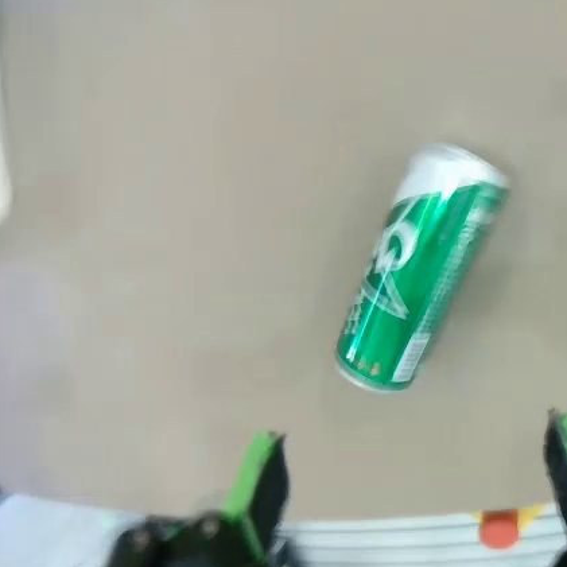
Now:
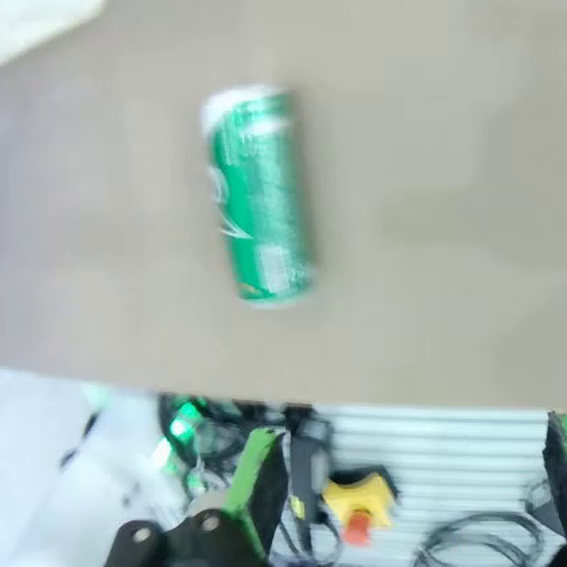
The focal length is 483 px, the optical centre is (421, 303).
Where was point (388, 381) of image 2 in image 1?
hidden
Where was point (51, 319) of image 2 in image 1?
[36, 449]
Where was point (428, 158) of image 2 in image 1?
[218, 292]
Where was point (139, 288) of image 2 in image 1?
[79, 422]
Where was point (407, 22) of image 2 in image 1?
[172, 181]
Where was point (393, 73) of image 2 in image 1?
[175, 226]
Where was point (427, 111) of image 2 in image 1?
[205, 252]
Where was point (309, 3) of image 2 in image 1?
[113, 183]
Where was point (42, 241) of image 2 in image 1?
[16, 387]
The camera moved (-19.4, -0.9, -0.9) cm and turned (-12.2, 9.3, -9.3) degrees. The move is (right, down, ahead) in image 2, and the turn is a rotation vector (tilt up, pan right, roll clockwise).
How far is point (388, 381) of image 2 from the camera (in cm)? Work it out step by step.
In image 1: hidden, so can't triangulate
Depth ≈ 39.2 cm
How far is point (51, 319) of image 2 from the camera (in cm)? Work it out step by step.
In image 1: (36, 449)
Lens distortion: too large to triangulate
Depth ≈ 40.3 cm
